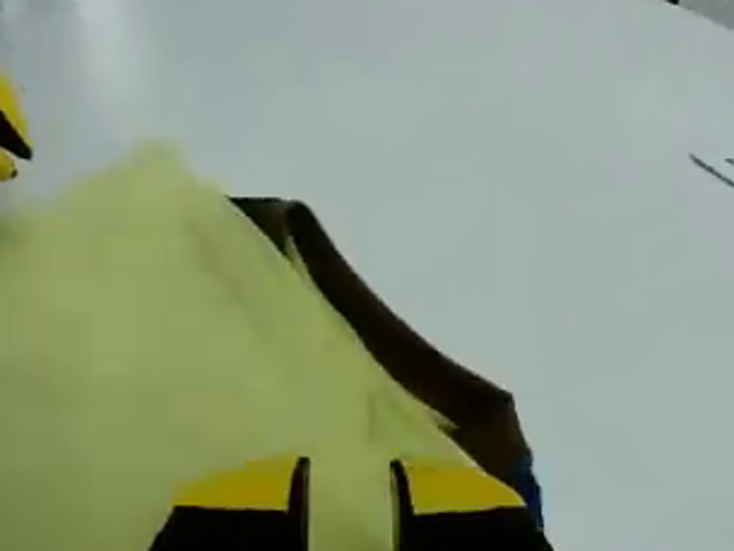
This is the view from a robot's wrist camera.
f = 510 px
1. From the dark template near 398,333, how far is the surface at 439,116? Reply in plain English.
The real-world distance between the dark template near 398,333 and the surface at 439,116 is approximately 21.2 centimeters.
2. How far is the surface at 3,275 from where the picture was taken? Reply in plain English.
From where the picture was taken, the surface at 3,275 is about 22.0 centimeters away.
3. What's the distance to the dark template near 398,333 from the camera position? Reply in plain English.
The distance between the lens and the dark template near 398,333 is 19.1 centimeters.
